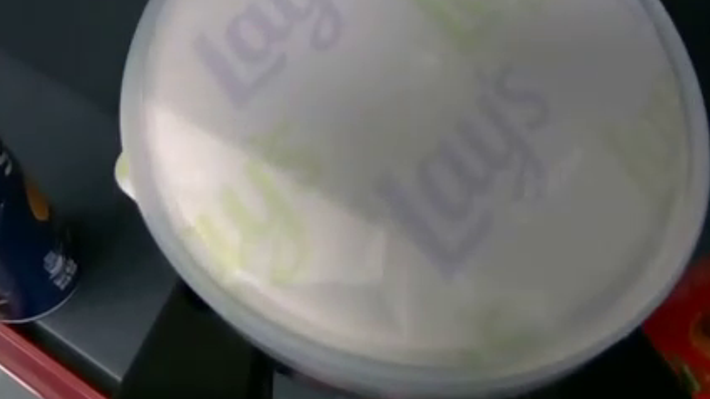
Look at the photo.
Q1. Which is the more distant of the spot at pixel column 64, row 71 and the spot at pixel column 10, row 280?
A1. spot at pixel column 64, row 71

Q2. I want to know how far the spot at pixel column 5, row 232 is from the camera. Give it in cm. Number only.
A2. 24.2

Q3. Give the depth of the spot at pixel column 92, row 230 relative to the camera. Give it in cm. Number only.
A3. 32.7

Q4. For this image, is the spot at pixel column 97, row 378 less than 19 centimetres away from the camera? Yes or no?
A4. no

Q5. From the camera, how far is the spot at pixel column 108, row 141 (cm)? Number only.
A5. 35.9

Q6. Can you tell how far the spot at pixel column 30, row 61 is from the camera (cm)? Number only.
A6. 38.9

